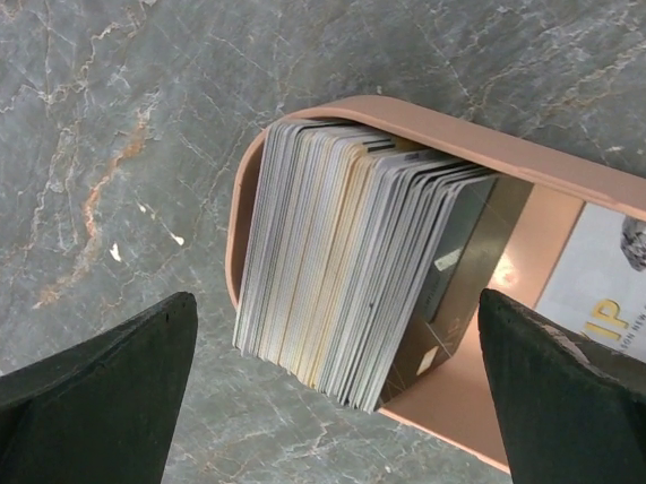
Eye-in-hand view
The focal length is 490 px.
> What's the depth of point (89, 371) in this frame? No need to be exact.
9 cm
> What's the camera's distance to point (147, 439)? No need to be exact.
11 cm
> In this photo, does point (37, 102) lie less than 50 cm from the point the shot was taken from?
yes
> Would you say point (79, 463) or point (619, 217) is farther from the camera?
point (619, 217)
